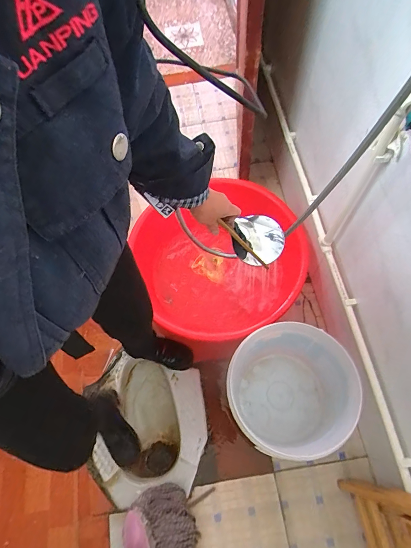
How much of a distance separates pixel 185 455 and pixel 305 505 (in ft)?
1.201

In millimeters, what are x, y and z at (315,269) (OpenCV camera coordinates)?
(375, -16, 1116)

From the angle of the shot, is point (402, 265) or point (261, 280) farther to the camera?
point (261, 280)

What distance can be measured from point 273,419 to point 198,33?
201.4 centimetres

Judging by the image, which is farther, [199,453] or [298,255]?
[298,255]

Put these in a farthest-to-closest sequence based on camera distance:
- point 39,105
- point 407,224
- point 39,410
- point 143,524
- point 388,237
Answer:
point 143,524, point 388,237, point 407,224, point 39,410, point 39,105

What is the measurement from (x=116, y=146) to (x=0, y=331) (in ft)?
0.377

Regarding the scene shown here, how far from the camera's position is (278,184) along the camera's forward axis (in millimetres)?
1429

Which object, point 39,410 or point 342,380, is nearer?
point 39,410

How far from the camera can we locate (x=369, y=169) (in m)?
0.717

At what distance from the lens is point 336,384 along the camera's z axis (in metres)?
1.015

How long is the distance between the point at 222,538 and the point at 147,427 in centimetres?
39.9

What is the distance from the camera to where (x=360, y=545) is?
852 mm

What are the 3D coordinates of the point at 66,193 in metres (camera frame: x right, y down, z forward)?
(-0.075, -0.043, 0.175)

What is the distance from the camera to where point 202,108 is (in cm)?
160.1

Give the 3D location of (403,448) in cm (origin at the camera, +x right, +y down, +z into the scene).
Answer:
(45.7, 40.3, 75.2)

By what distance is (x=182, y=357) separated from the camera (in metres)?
1.120

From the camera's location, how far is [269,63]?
4.007 feet

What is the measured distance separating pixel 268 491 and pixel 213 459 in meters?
0.180

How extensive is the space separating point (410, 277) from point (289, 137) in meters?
0.707

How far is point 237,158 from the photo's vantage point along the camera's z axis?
1.497 meters

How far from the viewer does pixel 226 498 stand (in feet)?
3.069

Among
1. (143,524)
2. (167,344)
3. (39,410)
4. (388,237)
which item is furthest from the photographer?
(167,344)
